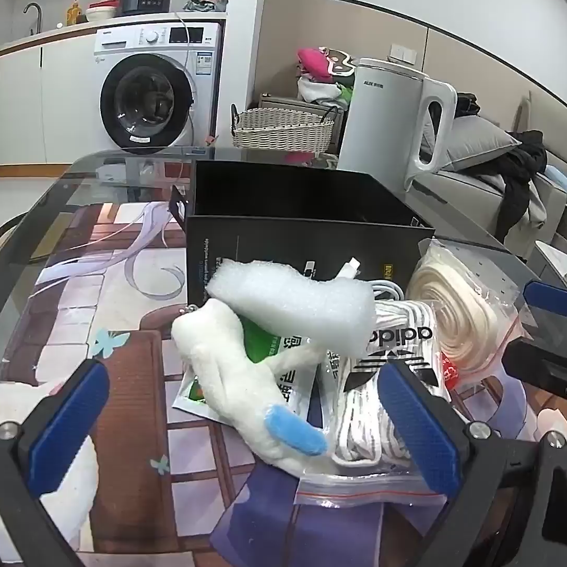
Prompt: In a frame centered on the white foam block at [334, 313] with image x pointing right, is the x coordinate of the white plush toy at [239, 389] negative or positive?
Response: negative

Prompt: To get the white plush toy at [239, 389] sliding away from the white foam block at [334, 313], which side of it do I hit, right or left, camera view?
Response: right

